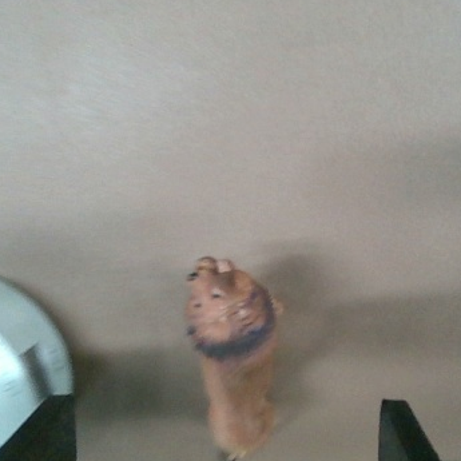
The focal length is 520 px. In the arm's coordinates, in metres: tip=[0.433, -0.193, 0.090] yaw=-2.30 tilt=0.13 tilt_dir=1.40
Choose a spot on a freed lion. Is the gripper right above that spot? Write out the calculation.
Freed lion: pixel (231, 356)
Where the gripper would land: (248, 370)
Error right in the image ≈ -0.005 m
Error up in the image ≈ 0.010 m
Image right, in the arm's axes = (cos(yaw), sin(yaw)) = (cos(-2.30), sin(-2.30)) = (-0.666, -0.746)
Image up, in the arm's axes = (-sin(yaw), cos(yaw)) = (0.746, -0.666)
Move = error right × image right + error up × image up = -0.005 × (-0.666, -0.746) + 0.010 × (0.746, -0.666) = (0.011, -0.003) m
New position = tip + move = (0.433, -0.193) + (0.011, -0.003) = (0.444, -0.196) m
Length of the move = √(0.011² + (-0.003)²) = 0.011 m
Lined up (within 0.02 m)? 0.011 < 0.02, so yes
